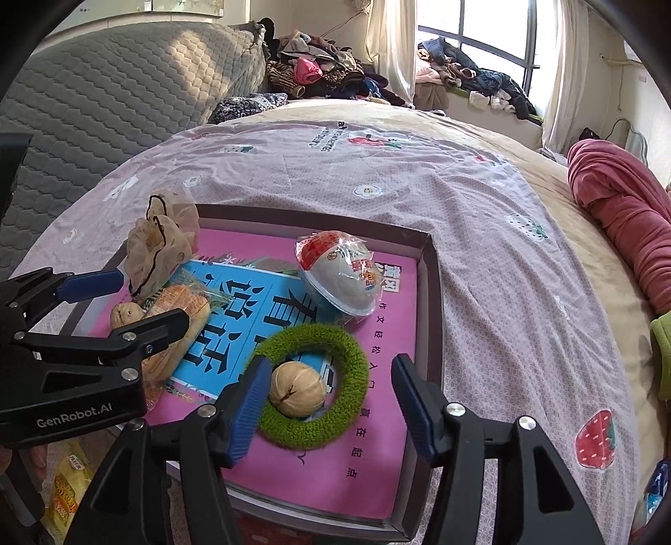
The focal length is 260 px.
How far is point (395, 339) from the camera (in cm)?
17.7
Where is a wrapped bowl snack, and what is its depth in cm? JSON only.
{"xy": [341, 274], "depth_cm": 16.2}
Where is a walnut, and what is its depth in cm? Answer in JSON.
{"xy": [123, 314], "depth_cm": 15.4}
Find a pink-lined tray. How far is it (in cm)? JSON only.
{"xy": [434, 302], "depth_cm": 17.5}
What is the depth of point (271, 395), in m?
0.128
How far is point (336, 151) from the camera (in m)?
0.412
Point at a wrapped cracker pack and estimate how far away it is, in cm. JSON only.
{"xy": [193, 312], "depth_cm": 16.8}
